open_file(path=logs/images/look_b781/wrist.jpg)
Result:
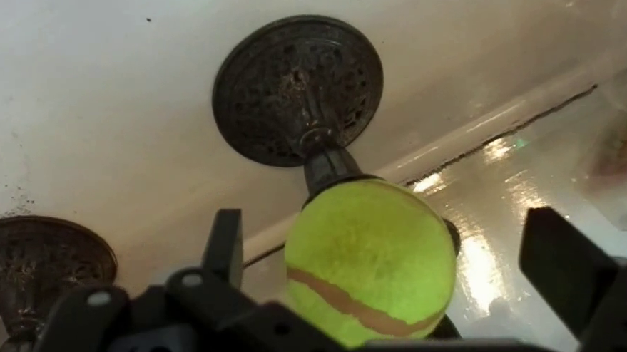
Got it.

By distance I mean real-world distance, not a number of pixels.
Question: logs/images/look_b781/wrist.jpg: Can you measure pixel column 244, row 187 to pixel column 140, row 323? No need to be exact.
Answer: 8 inches

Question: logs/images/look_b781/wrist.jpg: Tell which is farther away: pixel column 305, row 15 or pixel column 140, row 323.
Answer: Pixel column 305, row 15

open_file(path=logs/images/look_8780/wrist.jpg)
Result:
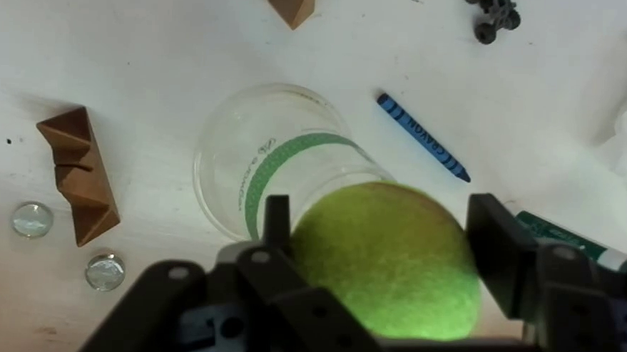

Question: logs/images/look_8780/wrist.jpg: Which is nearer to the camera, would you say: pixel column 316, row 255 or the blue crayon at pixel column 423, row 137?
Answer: Pixel column 316, row 255

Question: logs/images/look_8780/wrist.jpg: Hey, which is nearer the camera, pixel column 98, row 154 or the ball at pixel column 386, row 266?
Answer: The ball at pixel column 386, row 266

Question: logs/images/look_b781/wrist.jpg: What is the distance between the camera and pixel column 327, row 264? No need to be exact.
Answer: 7 inches

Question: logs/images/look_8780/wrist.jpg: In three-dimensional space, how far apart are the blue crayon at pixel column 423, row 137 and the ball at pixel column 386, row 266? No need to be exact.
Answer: 7 inches

